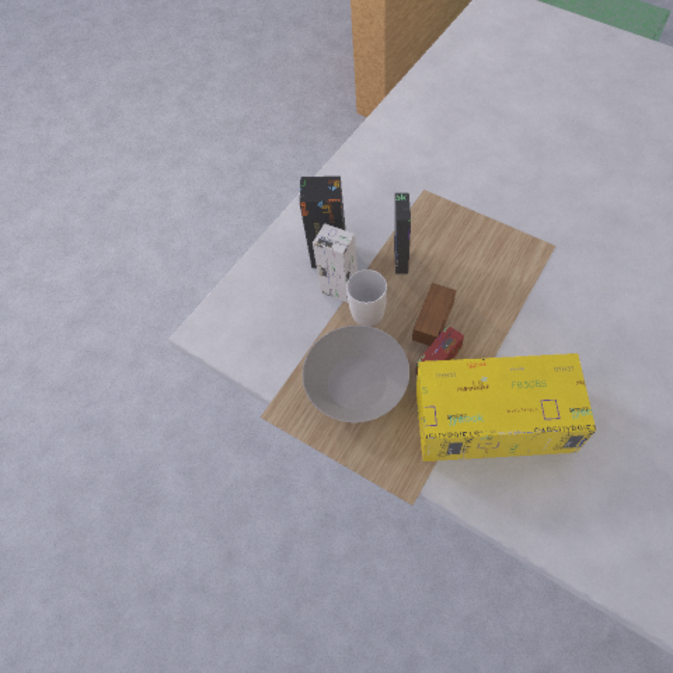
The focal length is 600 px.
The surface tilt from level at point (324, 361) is 45°.
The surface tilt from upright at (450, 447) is 0°.
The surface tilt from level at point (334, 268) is 90°.
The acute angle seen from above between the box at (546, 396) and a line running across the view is 1°.
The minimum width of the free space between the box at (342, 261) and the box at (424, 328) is 10.3 cm.
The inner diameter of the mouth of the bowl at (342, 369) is 13.3 cm.
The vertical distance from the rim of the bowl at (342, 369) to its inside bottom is 3.2 cm.
